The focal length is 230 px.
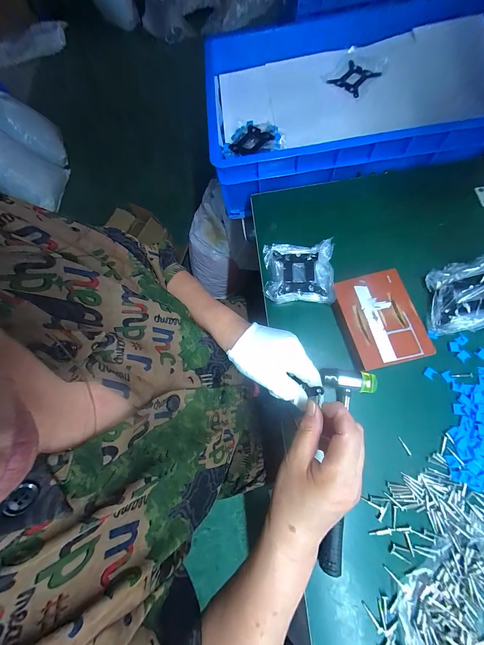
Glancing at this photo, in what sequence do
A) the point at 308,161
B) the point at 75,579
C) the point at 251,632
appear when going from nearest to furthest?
the point at 75,579 → the point at 251,632 → the point at 308,161

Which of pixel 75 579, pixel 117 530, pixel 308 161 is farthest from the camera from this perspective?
pixel 308 161

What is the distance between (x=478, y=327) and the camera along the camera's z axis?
1.136 ft

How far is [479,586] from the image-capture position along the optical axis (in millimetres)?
272

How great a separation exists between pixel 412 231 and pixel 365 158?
0.18 m

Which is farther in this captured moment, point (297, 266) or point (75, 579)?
point (297, 266)

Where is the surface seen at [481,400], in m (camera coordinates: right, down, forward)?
(0.332, 0.108, 0.323)

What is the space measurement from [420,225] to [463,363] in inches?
11.85

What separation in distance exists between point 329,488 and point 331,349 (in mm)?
236

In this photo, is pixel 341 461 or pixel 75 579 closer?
pixel 75 579

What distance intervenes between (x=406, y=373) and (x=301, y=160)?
40.9cm

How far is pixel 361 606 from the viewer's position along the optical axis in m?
0.28

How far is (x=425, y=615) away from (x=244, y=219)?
679 mm

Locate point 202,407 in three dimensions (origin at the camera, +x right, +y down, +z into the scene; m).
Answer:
(-0.048, 0.102, 0.280)

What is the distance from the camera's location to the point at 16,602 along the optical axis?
126 millimetres

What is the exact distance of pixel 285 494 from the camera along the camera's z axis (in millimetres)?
219

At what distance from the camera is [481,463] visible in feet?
0.99

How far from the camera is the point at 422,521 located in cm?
29.4

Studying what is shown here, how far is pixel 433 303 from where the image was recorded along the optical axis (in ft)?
1.17

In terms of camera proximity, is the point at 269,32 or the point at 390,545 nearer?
the point at 390,545

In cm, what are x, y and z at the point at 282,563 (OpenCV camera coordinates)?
(3.6, 21.7, 21.0)

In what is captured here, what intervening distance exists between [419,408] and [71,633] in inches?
15.96

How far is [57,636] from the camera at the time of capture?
0.13m
